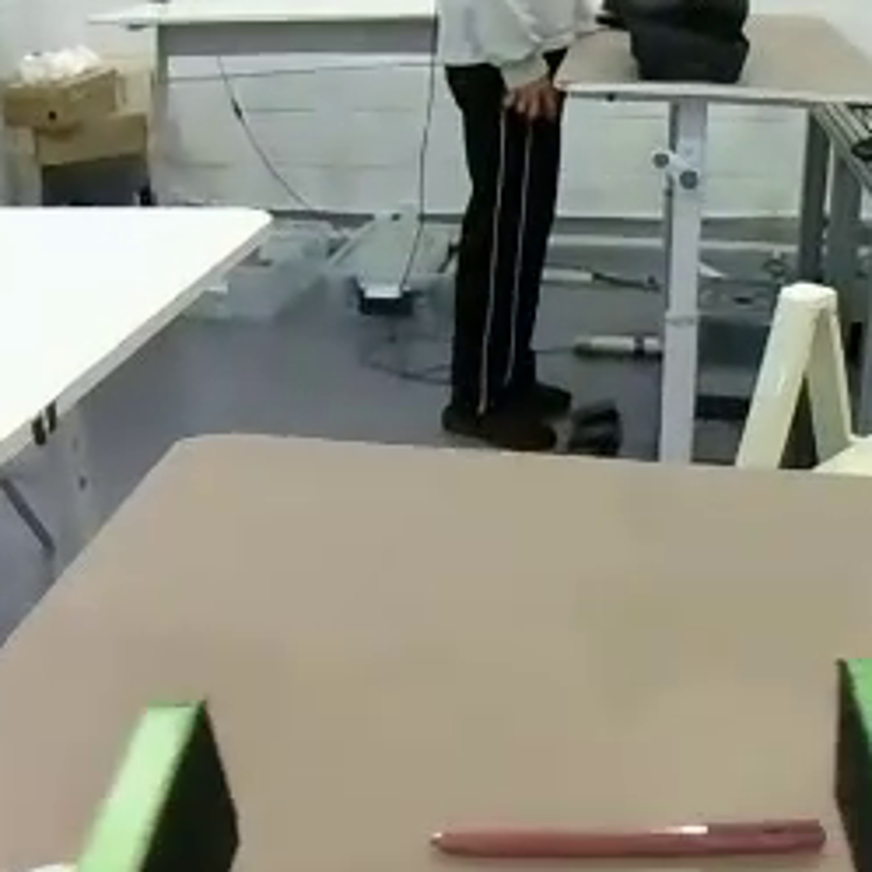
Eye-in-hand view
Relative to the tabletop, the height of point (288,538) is 0 centimeters.
